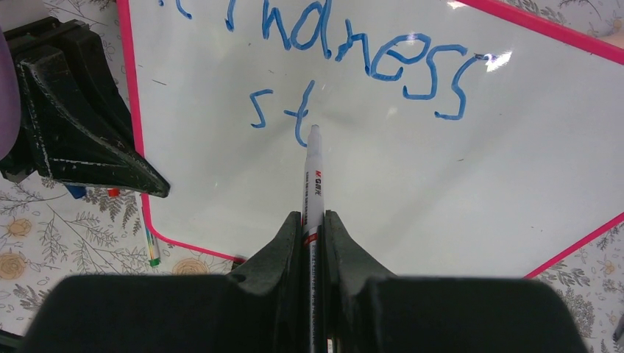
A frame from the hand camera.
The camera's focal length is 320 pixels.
depth to the surface at (430, 165)	21.5cm
far object the surface at (230, 150) vs the surface at (224, 37)	the surface at (230, 150)
farther from lens, the surface at (513, 145) or the surface at (51, 169)	the surface at (51, 169)
